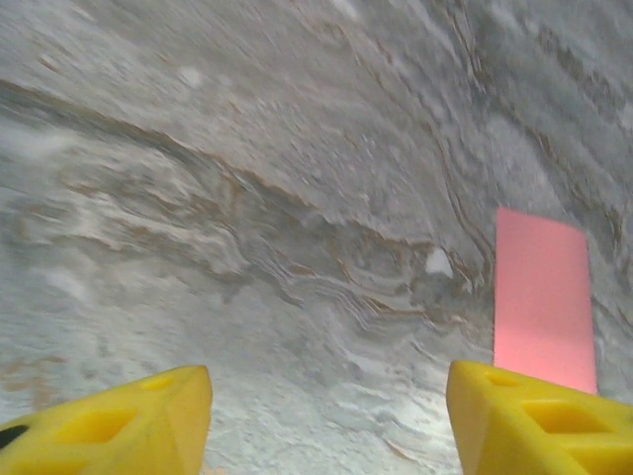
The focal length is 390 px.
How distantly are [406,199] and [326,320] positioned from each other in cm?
9.2

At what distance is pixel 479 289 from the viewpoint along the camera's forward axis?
25.8cm

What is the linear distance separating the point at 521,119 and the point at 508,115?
0.047 ft

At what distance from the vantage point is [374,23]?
256mm

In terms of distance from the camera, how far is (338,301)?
0.215 meters

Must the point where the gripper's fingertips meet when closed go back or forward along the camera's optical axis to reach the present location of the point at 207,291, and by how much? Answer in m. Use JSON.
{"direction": "forward", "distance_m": 0.094}

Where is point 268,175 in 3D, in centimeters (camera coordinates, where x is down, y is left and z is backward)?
(-3.4, 2.8, -20.9)

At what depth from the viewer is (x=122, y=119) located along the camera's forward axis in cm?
18.3

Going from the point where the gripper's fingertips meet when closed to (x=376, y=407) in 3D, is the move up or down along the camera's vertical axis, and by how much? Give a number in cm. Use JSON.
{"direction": "down", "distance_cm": 5.9}

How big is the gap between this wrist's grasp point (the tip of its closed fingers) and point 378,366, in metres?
0.135

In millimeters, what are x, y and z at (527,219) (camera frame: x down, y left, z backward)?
(-14, -154, -287)

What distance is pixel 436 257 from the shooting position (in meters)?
0.247

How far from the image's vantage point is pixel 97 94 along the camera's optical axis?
18.0 centimetres

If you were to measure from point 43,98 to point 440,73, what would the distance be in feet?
0.783

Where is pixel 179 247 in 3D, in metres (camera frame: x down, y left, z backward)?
(0.005, 0.068, -0.185)

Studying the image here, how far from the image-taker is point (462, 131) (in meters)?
0.274

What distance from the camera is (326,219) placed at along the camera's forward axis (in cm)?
21.9

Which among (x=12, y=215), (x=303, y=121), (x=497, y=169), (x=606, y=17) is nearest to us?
(x=12, y=215)

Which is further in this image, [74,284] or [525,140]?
[525,140]

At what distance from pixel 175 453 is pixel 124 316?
115 millimetres

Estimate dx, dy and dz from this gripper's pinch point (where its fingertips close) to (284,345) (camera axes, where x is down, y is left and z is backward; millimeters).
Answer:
(20, 20, -106)

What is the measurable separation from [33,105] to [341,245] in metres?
0.161

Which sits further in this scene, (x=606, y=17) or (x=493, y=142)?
(x=606, y=17)

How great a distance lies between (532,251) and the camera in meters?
0.285

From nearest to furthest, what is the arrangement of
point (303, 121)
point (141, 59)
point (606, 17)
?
point (141, 59) → point (303, 121) → point (606, 17)

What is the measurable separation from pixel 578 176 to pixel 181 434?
1.167 feet
